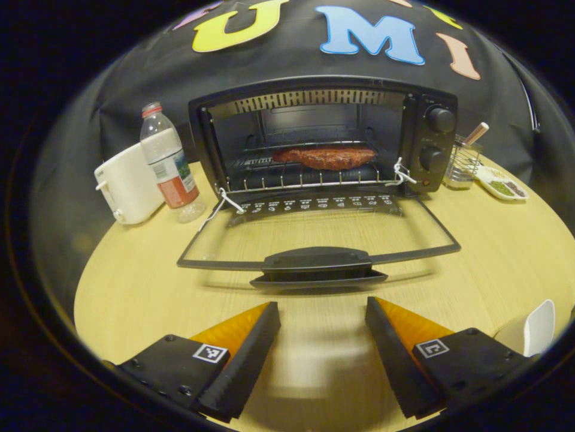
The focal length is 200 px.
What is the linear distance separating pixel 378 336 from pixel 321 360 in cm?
5.6

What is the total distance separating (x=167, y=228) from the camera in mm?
318

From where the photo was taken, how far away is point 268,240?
24.2 cm

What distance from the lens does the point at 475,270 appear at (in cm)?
13.1

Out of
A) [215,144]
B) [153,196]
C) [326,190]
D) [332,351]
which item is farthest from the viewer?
[153,196]

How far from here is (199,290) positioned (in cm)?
19.1

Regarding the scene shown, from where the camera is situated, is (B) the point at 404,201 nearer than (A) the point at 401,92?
No

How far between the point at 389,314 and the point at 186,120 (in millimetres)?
733

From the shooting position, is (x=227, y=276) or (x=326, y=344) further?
(x=227, y=276)

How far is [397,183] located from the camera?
23.8 centimetres

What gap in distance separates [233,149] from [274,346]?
1.032ft

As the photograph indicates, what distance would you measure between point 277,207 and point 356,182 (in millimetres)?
122

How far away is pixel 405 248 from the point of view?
0.185 m

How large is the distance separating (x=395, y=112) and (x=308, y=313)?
30.4cm

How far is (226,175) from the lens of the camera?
276mm

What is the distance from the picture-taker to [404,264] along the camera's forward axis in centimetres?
17.1

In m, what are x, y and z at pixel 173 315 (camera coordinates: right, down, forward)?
(-0.136, 0.125, 0.163)

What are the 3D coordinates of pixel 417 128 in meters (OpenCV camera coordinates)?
(0.162, -0.132, 0.180)

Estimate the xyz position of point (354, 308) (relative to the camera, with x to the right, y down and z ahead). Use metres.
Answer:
(0.057, 0.094, 0.146)

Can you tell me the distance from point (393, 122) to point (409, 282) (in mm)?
249

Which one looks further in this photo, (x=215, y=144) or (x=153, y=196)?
(x=153, y=196)

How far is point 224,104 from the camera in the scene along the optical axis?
0.196 metres

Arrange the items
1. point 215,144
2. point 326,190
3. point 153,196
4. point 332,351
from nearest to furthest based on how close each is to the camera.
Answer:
point 332,351
point 215,144
point 326,190
point 153,196
